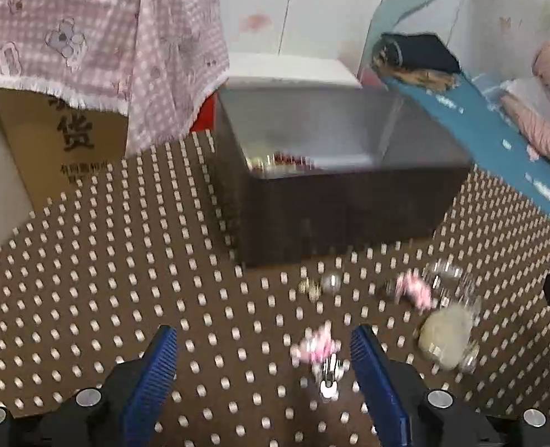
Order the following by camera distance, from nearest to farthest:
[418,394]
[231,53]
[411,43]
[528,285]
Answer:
[418,394] < [528,285] < [411,43] < [231,53]

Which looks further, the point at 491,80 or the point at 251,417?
the point at 491,80

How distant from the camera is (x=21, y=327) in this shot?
14.4 centimetres

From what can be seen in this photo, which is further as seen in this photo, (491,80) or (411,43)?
(491,80)

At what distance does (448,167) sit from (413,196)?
0.089 ft

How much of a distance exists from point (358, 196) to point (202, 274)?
3.68 inches

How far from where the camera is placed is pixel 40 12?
47.9cm

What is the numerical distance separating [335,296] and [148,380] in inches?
4.85

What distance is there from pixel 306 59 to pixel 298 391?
1.45 metres

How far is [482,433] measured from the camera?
5.9 centimetres

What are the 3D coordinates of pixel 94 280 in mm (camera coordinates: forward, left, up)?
(173, 101, -31)

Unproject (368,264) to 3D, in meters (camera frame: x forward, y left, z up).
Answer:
(0.207, -0.058, -0.025)

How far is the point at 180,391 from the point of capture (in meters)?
0.14

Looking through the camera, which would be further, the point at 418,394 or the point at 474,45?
the point at 474,45

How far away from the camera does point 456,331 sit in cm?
16.9

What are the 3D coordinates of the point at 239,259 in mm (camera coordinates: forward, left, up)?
(195, 20, -20)

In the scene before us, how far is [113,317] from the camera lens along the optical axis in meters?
0.16

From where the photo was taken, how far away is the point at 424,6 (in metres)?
1.22

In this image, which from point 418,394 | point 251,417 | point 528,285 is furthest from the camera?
point 528,285

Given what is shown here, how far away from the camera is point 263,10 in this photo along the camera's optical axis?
1.23m

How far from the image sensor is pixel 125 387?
0.07 metres

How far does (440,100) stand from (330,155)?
1.17 metres

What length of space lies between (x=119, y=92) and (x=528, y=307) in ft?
2.35
